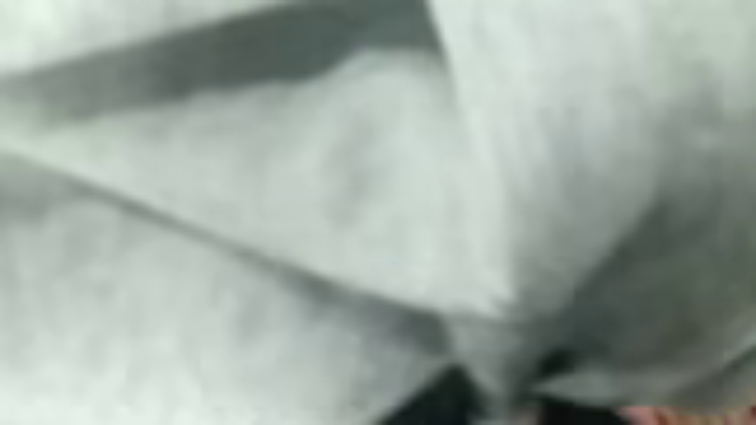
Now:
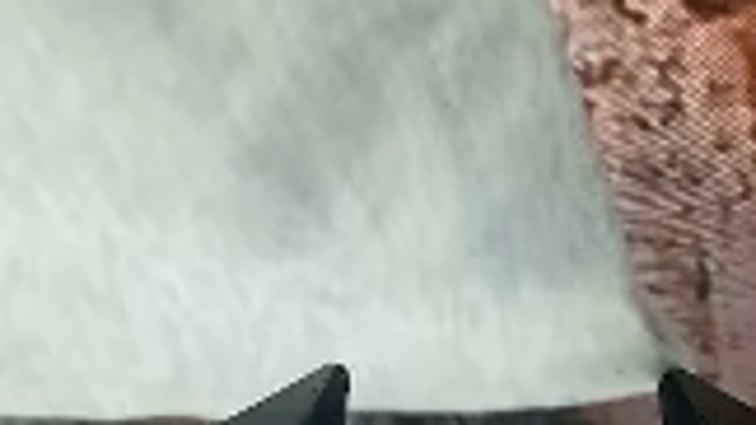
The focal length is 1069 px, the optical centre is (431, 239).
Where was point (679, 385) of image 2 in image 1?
on the gripper
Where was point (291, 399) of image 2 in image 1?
on the gripper
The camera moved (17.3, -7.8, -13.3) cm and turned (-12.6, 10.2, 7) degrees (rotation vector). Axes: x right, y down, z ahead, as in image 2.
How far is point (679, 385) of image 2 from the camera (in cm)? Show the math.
Same point in image 1: it moves with the camera, so can't triangulate
Depth by eye ≈ 16.1 cm
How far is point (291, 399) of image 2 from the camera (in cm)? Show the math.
Same point in image 1: it moves with the camera, so can't triangulate
Depth by eye ≈ 14.9 cm
